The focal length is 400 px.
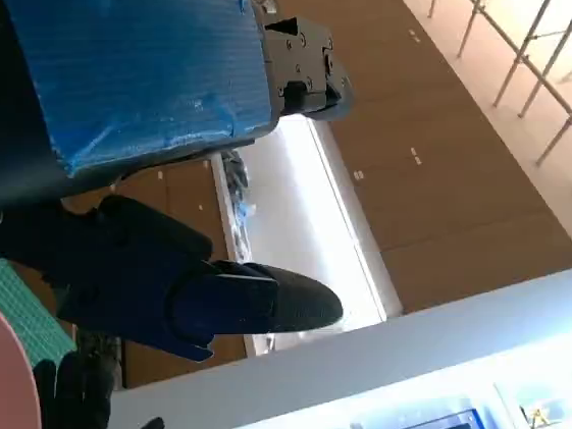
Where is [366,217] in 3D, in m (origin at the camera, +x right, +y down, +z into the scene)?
(0.391, 0.015, 1.947)

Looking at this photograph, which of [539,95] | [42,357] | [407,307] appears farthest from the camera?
[539,95]

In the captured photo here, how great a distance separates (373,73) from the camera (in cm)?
248.4

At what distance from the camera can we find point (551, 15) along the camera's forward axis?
280.0 centimetres

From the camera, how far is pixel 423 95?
91.83 inches

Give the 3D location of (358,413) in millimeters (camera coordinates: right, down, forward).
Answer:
(184, 504, 1000)

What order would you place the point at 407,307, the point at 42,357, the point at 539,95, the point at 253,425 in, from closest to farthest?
the point at 42,357 → the point at 253,425 → the point at 407,307 → the point at 539,95

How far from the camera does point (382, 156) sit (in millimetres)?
2130

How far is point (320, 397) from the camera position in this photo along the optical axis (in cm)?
93.1

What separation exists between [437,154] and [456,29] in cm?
169.9

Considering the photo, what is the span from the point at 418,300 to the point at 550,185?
51.92 inches

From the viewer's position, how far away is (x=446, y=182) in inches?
78.07

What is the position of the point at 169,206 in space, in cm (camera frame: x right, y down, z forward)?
(-61.4, -4.3, 211.1)

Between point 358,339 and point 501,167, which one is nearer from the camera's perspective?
point 358,339

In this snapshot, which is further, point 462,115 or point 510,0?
point 510,0

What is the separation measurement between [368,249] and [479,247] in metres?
0.486

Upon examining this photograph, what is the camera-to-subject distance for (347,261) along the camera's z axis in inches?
84.72

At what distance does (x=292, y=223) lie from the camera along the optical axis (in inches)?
92.21

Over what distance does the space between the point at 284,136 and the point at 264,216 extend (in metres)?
0.641

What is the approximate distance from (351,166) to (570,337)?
52.60 inches

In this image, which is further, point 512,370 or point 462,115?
point 462,115

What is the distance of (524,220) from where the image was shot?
1814 millimetres

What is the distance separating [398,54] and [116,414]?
2469mm
